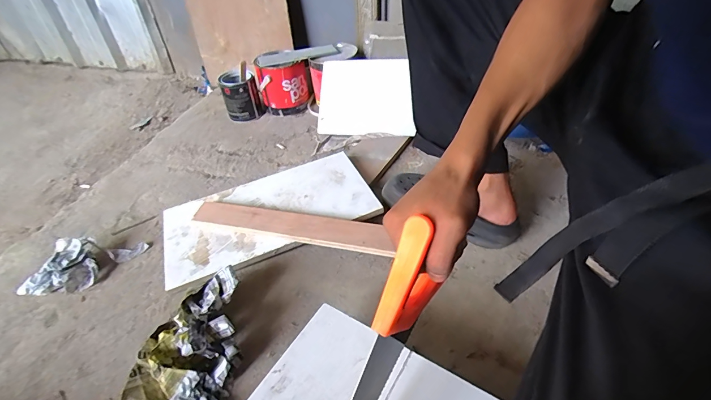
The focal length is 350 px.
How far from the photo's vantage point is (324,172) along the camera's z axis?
807 mm

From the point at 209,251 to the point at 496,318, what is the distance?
1.716 feet

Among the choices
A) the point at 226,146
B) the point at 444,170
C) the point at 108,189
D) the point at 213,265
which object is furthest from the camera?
the point at 226,146

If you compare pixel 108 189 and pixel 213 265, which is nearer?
pixel 213 265

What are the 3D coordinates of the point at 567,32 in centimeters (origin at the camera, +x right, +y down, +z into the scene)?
(20.0, -15.9, 33.2)

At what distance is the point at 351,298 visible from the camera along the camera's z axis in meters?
0.61

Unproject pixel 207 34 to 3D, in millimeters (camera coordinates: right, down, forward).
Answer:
(-556, -620, 1318)

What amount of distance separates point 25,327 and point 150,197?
335 millimetres

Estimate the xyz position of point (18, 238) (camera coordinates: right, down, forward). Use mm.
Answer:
(-766, 87, 799)

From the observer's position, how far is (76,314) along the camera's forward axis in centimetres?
60.5

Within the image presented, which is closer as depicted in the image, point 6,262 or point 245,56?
point 6,262

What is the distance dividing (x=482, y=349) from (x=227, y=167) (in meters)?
0.73

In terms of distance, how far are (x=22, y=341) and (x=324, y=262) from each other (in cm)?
50.3

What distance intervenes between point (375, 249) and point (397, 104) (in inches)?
21.07

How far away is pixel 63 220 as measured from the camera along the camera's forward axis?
79.2 cm

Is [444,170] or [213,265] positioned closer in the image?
[444,170]

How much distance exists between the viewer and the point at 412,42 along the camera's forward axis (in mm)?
601

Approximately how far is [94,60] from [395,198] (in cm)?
188.8

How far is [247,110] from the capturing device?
1101 mm

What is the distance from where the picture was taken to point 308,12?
128.9 centimetres

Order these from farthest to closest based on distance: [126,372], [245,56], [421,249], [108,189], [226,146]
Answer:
[245,56]
[226,146]
[108,189]
[126,372]
[421,249]

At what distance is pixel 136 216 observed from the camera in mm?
791

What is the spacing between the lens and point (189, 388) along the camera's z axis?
0.48 meters
